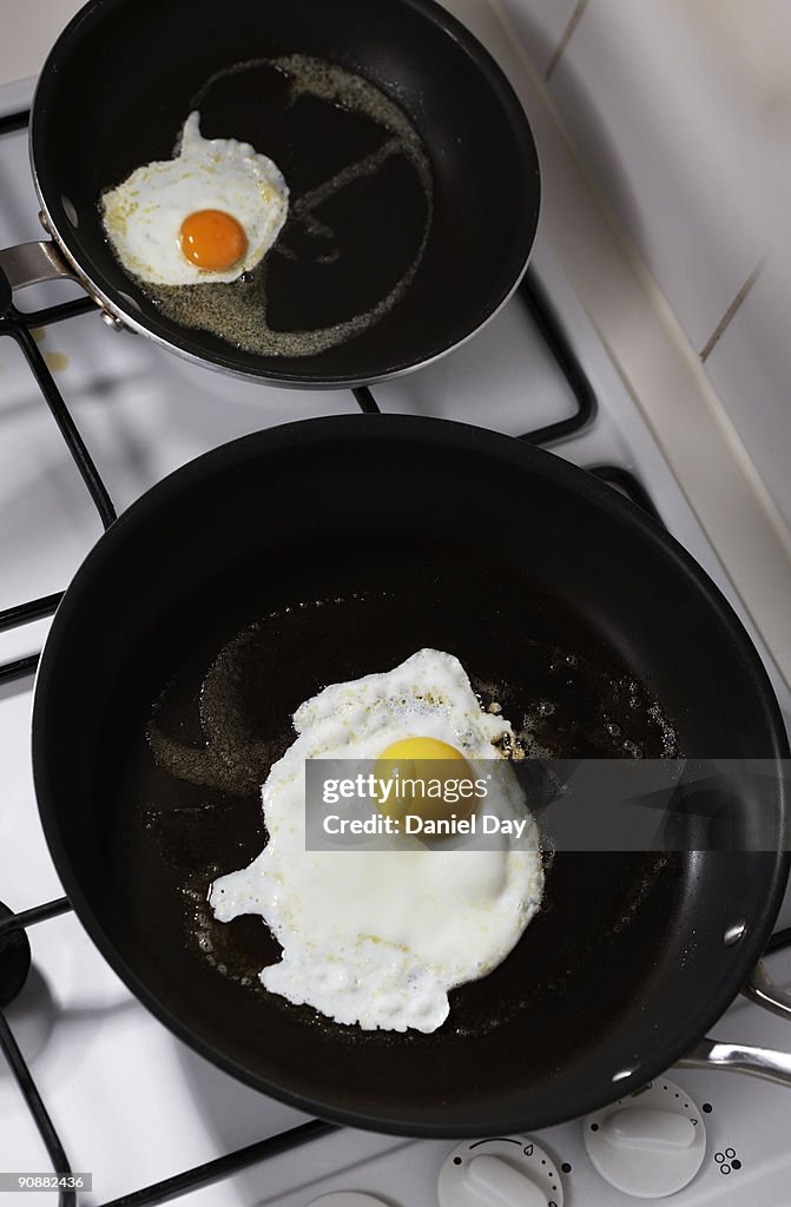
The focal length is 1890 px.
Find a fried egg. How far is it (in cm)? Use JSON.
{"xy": [397, 889], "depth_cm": 68.6}
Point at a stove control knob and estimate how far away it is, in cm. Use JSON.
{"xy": [647, 1141], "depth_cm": 65.5}
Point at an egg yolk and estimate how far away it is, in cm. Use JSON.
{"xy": [424, 775], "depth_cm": 70.4}
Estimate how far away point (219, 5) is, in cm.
82.7
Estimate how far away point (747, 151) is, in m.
0.72
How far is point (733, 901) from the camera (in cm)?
68.3
